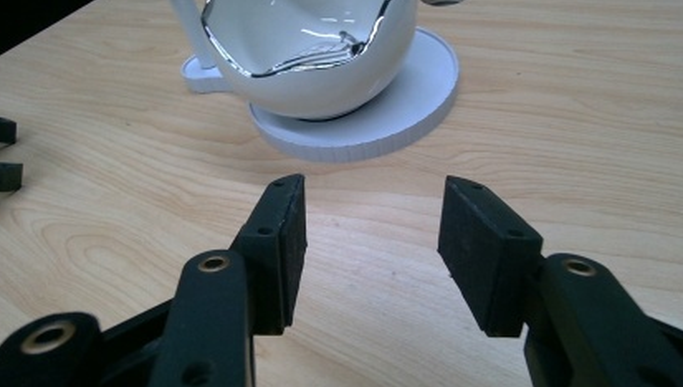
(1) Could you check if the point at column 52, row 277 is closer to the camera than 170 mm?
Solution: no
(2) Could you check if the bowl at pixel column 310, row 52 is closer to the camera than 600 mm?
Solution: yes
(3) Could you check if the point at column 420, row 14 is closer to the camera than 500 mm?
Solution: yes
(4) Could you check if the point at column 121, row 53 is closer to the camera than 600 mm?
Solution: yes
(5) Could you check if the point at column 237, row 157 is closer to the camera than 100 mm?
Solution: no
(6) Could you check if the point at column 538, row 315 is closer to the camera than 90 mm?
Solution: yes
